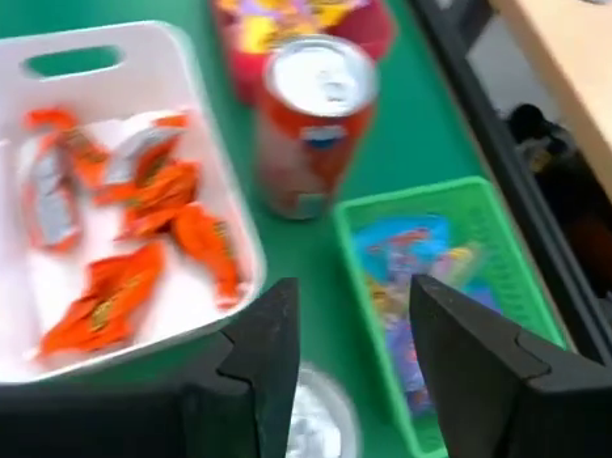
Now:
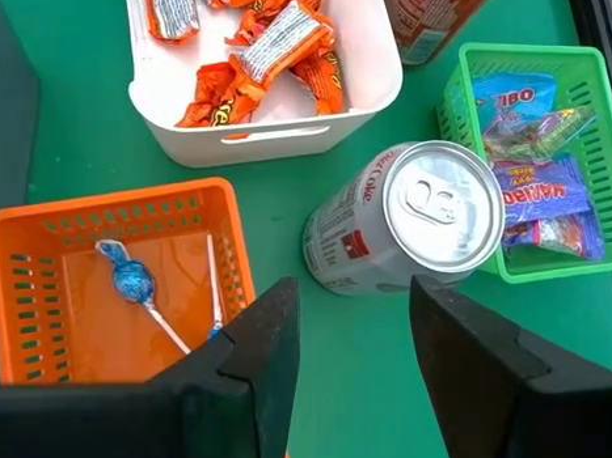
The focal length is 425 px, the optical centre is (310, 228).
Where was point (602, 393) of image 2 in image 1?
on the gripper
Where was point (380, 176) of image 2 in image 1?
hidden
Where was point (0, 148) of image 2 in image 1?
out of view
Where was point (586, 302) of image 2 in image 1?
hidden
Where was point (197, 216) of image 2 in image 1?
hidden
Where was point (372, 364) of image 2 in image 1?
out of view
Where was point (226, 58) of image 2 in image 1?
[113, 252]
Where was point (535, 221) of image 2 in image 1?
hidden
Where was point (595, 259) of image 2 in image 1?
hidden
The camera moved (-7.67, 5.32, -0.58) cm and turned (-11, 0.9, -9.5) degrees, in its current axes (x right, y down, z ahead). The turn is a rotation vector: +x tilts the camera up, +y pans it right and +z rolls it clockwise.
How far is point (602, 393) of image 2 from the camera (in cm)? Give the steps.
In image 1: it moves with the camera, so can't triangulate
Estimated depth ≈ 4.4 cm
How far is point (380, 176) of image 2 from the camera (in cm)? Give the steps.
In image 1: hidden, so can't triangulate
Estimated depth ≈ 16.9 cm
